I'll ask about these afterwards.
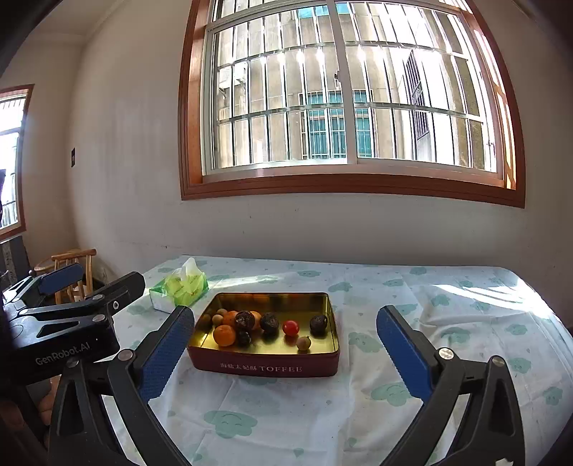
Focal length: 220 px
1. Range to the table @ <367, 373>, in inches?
10.8 inches
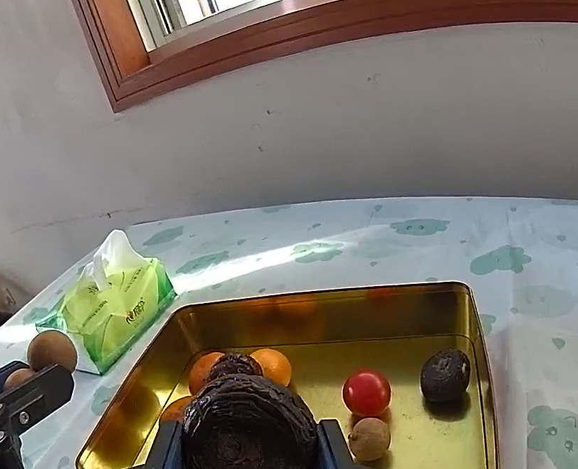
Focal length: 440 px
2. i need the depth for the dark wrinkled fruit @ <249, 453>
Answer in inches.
4.0 inches
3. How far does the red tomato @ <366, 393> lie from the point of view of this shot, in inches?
9.9 inches
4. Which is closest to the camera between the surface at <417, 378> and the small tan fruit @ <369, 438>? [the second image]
the small tan fruit @ <369, 438>
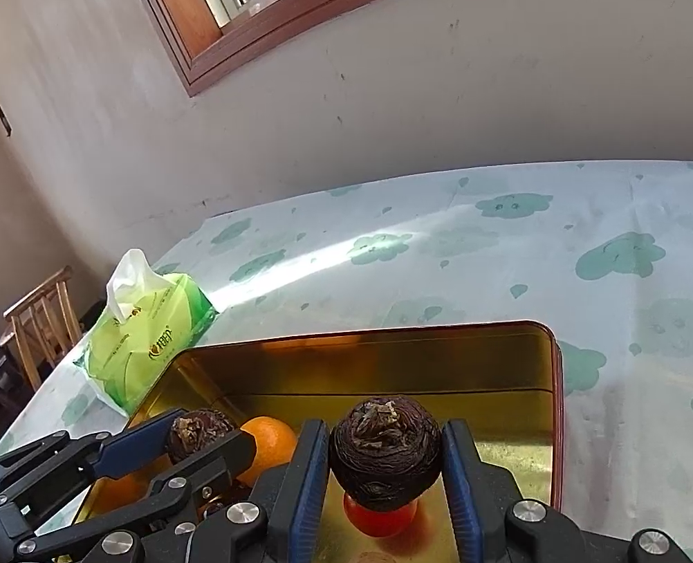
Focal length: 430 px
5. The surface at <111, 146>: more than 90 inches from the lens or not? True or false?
false
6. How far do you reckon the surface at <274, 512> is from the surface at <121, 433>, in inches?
5.1 inches
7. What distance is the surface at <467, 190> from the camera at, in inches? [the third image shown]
15.6 inches
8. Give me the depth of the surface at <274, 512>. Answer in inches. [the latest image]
3.0 inches
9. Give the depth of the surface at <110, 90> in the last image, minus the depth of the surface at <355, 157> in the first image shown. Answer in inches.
6.7 inches
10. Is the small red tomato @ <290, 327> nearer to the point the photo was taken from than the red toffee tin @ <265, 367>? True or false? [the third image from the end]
false
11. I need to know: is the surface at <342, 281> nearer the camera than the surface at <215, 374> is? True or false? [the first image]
false
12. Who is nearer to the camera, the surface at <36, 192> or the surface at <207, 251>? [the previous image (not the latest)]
the surface at <207, 251>
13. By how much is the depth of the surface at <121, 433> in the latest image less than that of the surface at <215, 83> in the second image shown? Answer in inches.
23.4 inches
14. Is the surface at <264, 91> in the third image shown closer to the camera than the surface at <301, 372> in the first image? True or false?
false
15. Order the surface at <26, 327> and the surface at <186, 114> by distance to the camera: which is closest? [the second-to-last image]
the surface at <26, 327>
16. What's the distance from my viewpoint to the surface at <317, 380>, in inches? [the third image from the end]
10.9 inches
